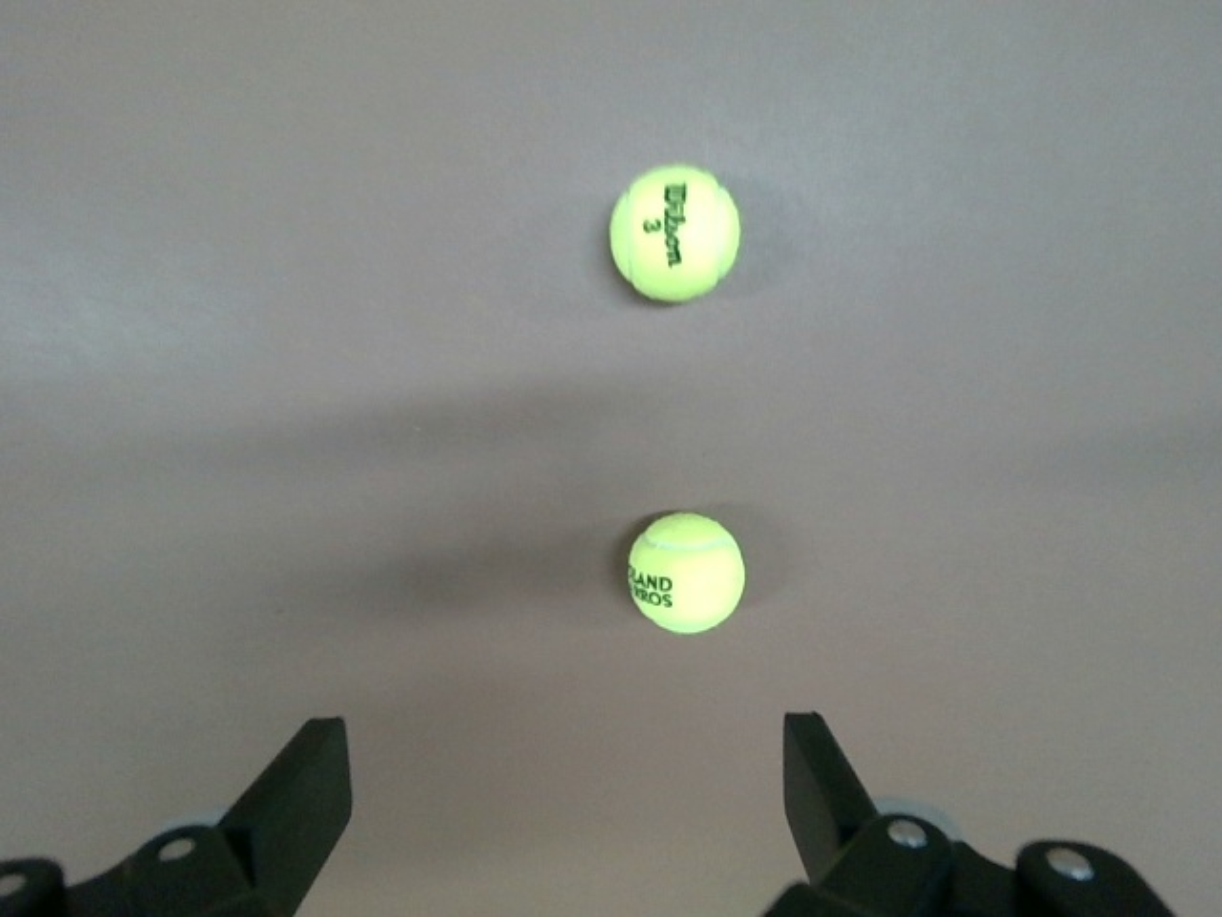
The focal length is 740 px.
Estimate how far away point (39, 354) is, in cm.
43.4
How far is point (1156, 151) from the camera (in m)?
0.40
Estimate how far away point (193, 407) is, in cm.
44.1
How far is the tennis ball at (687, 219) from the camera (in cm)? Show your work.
Real size: about 6.4 cm
Endpoints: (629, 279), (720, 187)
Apparent size = sqrt((720 - 629)^2 + (279 - 187)^2) = 129 px
Depth = focal length * real size / apparent size = 740 * 6.4 / 129 = 36.7 cm
